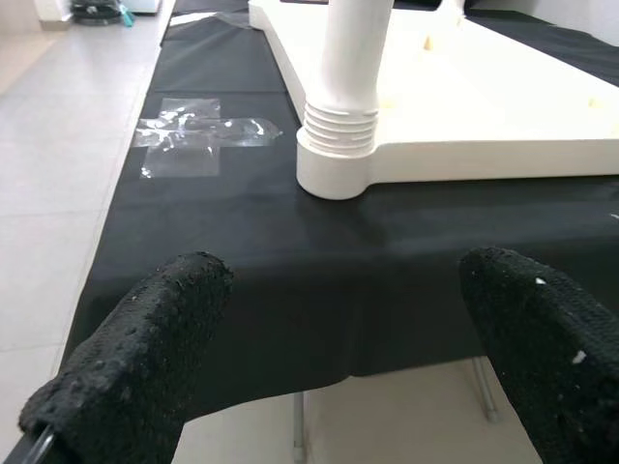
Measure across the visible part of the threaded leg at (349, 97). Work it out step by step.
Real size: about 4.6 cm
Edge pixels: (306, 93), (377, 101)
Apparent size = sqrt((377 - 306)^2 + (101 - 93)^2) = 71 px
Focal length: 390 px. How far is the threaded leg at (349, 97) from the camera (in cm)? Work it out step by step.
Depth = focal length * real size / apparent size = 390 * 4.6 / 71 = 25.3 cm
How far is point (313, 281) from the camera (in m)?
0.239
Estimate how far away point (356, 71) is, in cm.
23.2
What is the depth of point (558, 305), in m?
0.068
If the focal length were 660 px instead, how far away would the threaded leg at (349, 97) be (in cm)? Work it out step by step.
Depth = focal length * real size / apparent size = 660 * 4.6 / 71 = 42.8 cm
